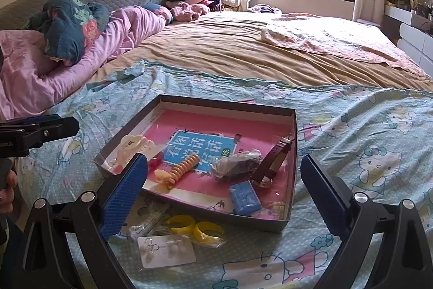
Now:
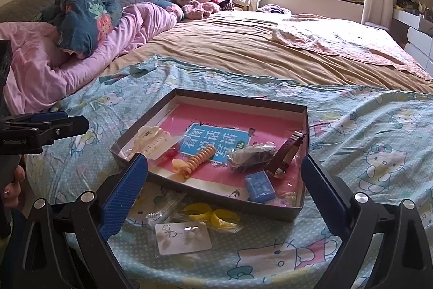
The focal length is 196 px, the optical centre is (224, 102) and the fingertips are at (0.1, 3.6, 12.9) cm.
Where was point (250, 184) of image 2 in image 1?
[234, 195]
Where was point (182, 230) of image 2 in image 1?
[164, 243]
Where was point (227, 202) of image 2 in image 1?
[211, 214]
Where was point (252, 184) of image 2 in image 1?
[236, 195]
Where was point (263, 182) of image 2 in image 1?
[248, 193]
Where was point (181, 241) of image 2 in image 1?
[164, 254]
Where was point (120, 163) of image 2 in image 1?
[104, 174]
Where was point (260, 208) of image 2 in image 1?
[245, 220]
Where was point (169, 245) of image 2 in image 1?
[152, 259]
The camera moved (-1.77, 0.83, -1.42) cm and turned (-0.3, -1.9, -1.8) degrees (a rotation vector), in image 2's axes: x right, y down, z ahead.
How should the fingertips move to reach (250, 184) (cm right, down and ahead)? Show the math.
Match in image 1: (234, 195)
Lens distortion: too large to triangulate
Depth: about 24.1 cm
Right of the camera: about 3.5 cm
Down from the camera: about 10.7 cm
From the fingertips = (right, down, depth) - fingertips = (3.5, 10.7, 24.1) - (0.1, 3.6, 12.9) = (3.4, 7.1, 11.2) cm
If I closed now, would that point be between the fingertips? no
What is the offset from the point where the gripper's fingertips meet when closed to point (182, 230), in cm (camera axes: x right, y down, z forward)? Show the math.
Match in image 1: (164, 243)
Lens distortion: too large to triangulate
Depth: about 19.4 cm
Right of the camera: about -5.0 cm
Down from the camera: about 15.2 cm
From the fingertips = (right, down, depth) - fingertips = (-5.0, 15.2, 19.4) - (0.1, 3.6, 12.9) = (-5.1, 11.6, 6.5) cm
If I closed now, would that point be between the fingertips? no
